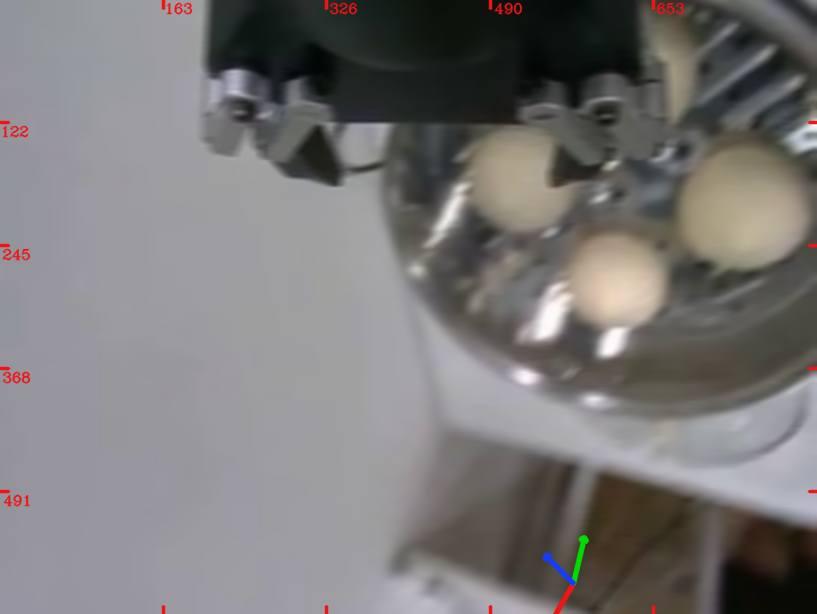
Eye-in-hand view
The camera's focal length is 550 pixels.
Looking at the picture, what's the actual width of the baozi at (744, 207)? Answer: roughly 2.9 inches
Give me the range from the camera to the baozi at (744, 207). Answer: roughly 12.5 inches
